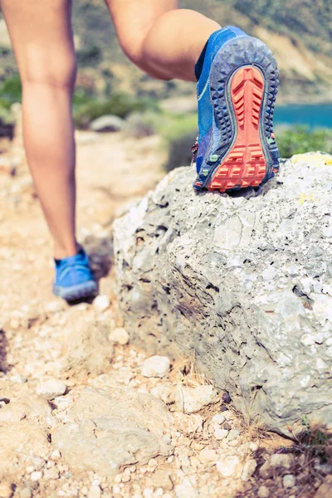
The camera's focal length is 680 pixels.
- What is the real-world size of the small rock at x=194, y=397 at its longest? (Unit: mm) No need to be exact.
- Maybe 66 mm.
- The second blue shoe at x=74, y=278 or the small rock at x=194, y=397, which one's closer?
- Should be the small rock.
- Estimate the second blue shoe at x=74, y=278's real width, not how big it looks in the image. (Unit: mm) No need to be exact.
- About 90 mm.
